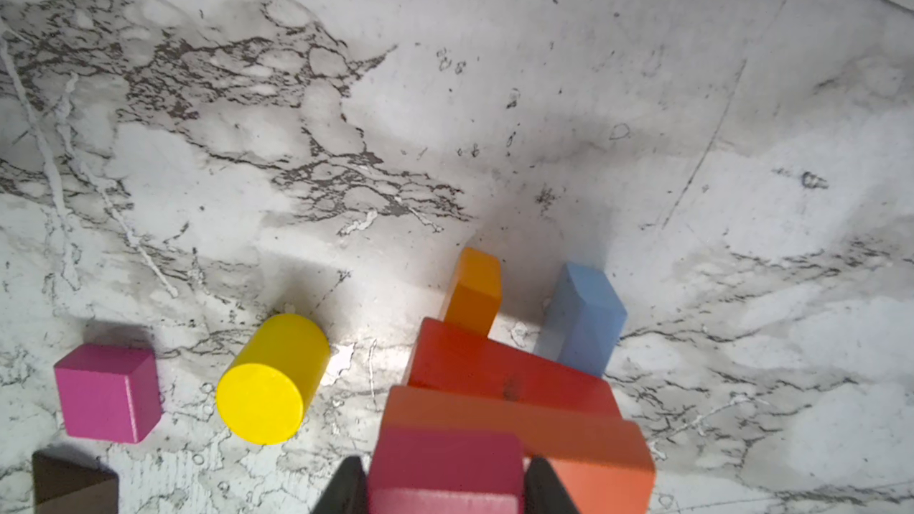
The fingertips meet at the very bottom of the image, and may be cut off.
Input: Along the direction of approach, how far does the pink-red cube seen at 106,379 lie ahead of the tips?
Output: 7.3 cm
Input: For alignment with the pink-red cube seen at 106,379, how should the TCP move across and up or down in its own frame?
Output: Left 12.5 cm, down 4.4 cm
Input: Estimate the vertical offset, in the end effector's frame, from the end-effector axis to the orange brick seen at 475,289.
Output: Up 0.4 cm
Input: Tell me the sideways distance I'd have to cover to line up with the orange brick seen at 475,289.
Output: Right 0.9 cm
